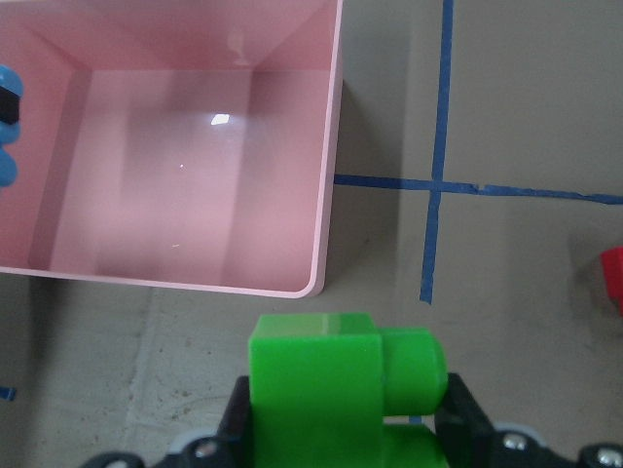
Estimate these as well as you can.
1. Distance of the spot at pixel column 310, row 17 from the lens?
15 in.
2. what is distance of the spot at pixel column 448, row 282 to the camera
15 in.
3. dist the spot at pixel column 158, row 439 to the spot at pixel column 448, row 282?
11 in.
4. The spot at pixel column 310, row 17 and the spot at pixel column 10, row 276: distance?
15 in.
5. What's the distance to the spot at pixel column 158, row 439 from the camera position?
16 in.
